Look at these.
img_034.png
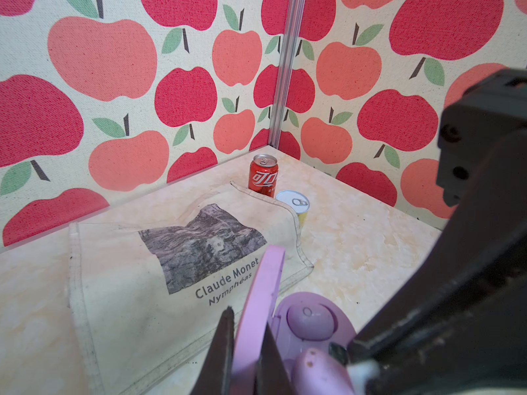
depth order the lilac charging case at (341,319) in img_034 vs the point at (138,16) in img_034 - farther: The point at (138,16) in img_034
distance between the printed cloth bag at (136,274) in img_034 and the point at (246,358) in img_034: 0.248 meters
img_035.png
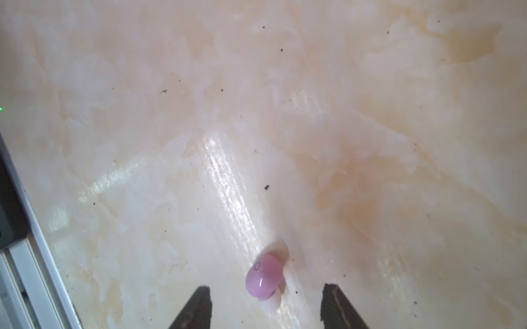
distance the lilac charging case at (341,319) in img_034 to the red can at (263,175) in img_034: 0.391 meters
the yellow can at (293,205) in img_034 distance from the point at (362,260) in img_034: 0.171 meters
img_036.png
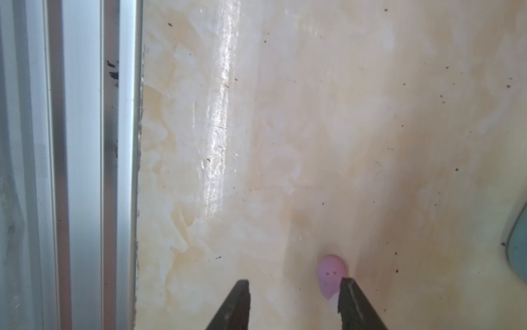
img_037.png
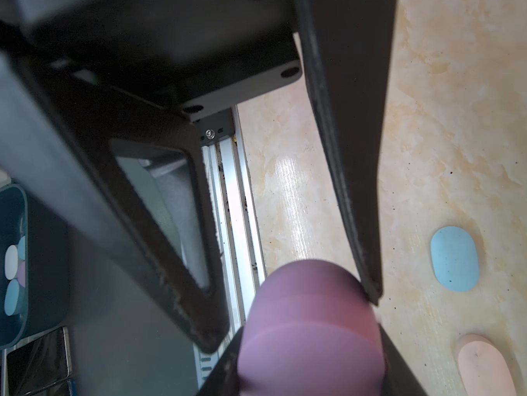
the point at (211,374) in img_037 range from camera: 0.078 meters
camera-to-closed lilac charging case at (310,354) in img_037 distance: 0.069 meters
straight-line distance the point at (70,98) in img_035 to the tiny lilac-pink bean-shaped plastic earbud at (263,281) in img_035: 0.161 meters
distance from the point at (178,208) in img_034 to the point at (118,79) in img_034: 0.281 meters
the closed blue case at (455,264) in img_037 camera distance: 0.229 meters
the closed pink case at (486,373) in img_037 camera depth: 0.209 meters
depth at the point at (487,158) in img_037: 0.241 meters
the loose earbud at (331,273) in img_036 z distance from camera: 0.127 meters
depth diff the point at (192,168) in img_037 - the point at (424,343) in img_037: -0.149 meters
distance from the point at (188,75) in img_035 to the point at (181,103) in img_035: 0.015 meters
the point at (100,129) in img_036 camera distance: 0.140 meters
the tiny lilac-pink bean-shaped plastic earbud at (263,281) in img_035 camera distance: 0.124 meters
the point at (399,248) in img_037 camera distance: 0.275 meters
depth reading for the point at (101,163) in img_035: 0.159 meters
